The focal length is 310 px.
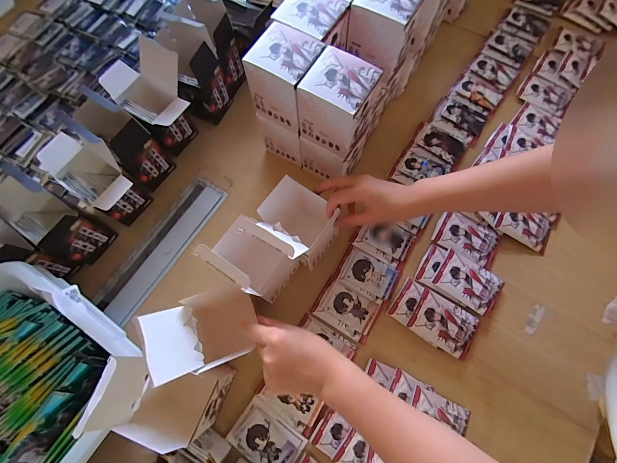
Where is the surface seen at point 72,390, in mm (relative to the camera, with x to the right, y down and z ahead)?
(-304, 206, 396)

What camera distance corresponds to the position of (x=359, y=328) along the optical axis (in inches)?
19.74

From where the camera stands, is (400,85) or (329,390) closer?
(329,390)

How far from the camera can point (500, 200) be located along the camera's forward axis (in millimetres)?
395

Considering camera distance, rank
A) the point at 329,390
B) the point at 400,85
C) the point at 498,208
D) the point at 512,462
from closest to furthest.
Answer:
the point at 329,390 → the point at 498,208 → the point at 512,462 → the point at 400,85

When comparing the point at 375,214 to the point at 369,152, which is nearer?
the point at 375,214

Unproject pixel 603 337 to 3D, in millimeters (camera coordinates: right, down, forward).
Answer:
(477, 171, 498)

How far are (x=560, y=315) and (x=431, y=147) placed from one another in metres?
0.363

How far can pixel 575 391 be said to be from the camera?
1.587 feet

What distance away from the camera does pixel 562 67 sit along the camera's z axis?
650 millimetres

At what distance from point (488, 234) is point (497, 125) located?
240 mm

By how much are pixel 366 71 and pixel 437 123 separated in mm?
288

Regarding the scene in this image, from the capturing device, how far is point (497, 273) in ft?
1.741

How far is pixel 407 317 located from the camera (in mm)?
507

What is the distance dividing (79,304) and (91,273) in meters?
0.167

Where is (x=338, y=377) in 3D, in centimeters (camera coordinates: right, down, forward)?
(3.4, 16.6, 35.0)

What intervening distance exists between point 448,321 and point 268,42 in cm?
49.8

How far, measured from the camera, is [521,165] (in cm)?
37.9

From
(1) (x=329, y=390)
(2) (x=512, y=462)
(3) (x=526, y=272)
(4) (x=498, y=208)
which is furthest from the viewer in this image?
(3) (x=526, y=272)

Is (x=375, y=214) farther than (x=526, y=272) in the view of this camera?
No

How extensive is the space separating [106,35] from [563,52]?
1.032 m

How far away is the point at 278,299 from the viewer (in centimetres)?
52.2

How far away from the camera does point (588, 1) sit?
71.2 cm
